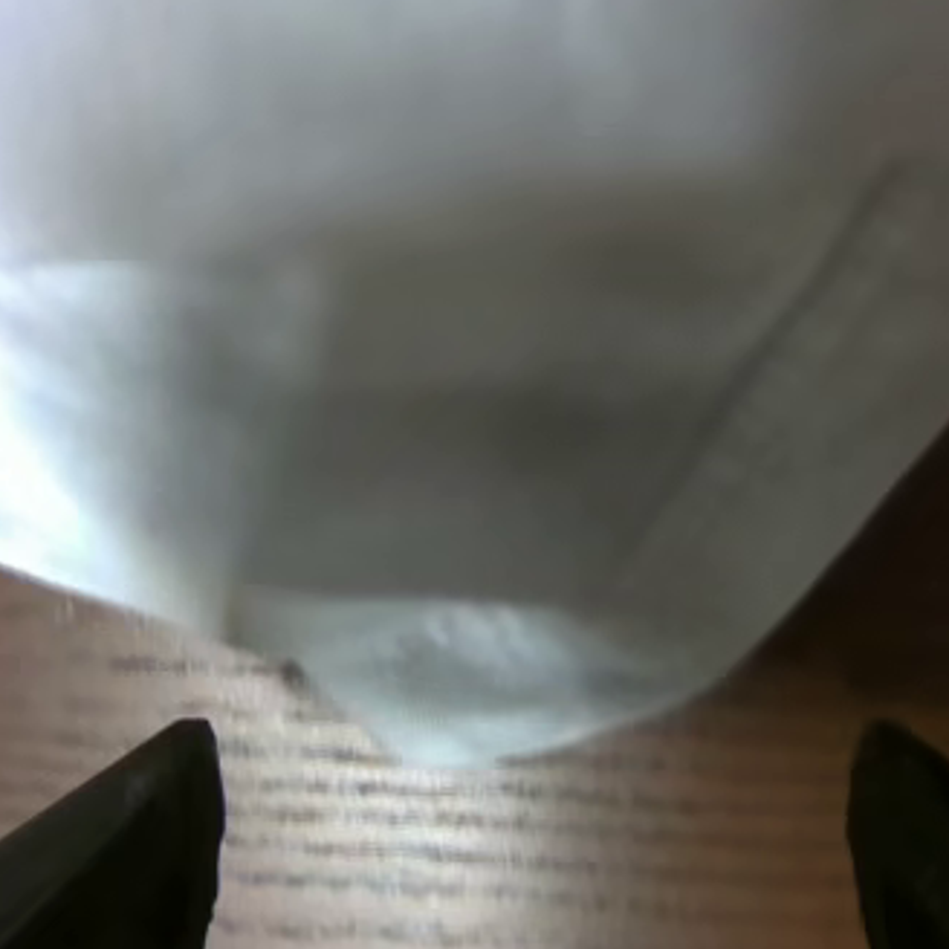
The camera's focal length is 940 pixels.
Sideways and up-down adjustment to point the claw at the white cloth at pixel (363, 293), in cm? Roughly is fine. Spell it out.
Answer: two centimetres to the left / five centimetres up
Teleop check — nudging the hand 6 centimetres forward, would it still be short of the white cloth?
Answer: no
